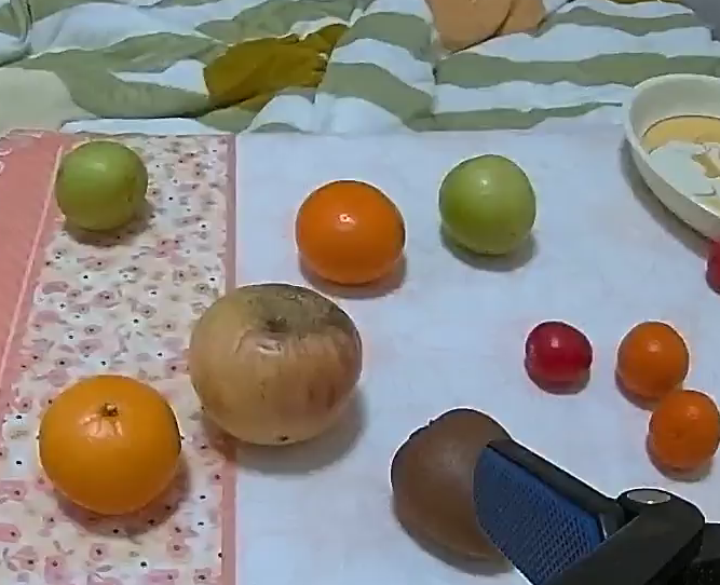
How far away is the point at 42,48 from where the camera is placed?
1.000 meters

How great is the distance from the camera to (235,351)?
31.8cm

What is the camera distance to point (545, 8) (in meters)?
1.115

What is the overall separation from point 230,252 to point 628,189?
26.7cm

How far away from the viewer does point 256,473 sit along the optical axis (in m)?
0.344

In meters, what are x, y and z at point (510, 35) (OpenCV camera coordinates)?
(0.218, -0.354, 1.080)

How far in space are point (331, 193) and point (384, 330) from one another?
7.6 cm

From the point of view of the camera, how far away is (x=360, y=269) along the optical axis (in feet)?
1.364

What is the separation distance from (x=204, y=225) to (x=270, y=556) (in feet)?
0.702

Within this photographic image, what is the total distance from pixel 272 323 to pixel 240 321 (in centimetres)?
1.3

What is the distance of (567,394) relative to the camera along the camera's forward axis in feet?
1.278

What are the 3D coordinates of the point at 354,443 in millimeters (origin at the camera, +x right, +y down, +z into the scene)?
(-2, 68, 360)

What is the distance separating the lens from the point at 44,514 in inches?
12.44

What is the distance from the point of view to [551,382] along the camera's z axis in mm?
391

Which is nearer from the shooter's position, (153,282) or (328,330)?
(328,330)

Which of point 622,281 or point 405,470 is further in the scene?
point 622,281

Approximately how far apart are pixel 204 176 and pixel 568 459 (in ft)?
0.918

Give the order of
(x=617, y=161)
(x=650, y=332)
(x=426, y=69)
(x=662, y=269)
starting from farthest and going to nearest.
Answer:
1. (x=426, y=69)
2. (x=617, y=161)
3. (x=662, y=269)
4. (x=650, y=332)

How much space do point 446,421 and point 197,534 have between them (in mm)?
112

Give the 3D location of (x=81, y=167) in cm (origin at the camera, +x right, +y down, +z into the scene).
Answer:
(-15.2, -6.9, 42.3)

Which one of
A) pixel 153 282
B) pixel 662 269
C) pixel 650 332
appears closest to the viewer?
pixel 650 332

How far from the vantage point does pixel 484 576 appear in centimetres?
31.5

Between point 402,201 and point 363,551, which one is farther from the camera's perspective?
point 402,201
